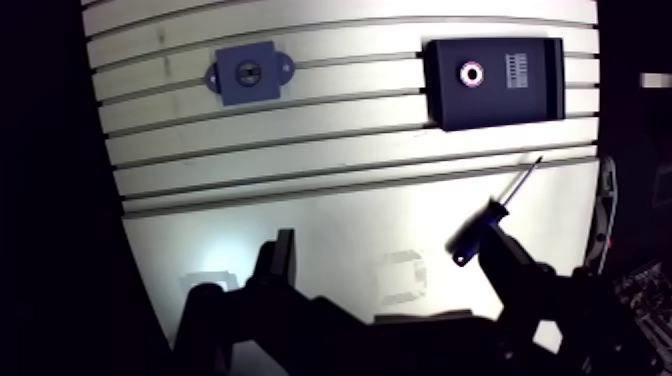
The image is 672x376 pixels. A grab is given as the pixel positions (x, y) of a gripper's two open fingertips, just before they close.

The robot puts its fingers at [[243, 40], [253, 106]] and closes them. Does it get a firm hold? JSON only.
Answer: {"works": true}

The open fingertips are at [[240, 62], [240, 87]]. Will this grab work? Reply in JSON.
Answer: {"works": false, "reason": "too_narrow"}

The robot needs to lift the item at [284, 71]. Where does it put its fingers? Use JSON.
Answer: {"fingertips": [[243, 40], [252, 106]]}

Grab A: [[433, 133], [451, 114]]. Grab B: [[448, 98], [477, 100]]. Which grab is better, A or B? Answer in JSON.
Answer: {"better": "A", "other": "misses"}

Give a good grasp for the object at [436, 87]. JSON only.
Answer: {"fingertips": [[424, 114], [448, 95]]}

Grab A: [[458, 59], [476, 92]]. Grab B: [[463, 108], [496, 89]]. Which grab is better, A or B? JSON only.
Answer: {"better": "A", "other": "misses"}

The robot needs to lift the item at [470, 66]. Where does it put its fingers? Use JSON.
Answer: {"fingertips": [[468, 94], [469, 53]]}

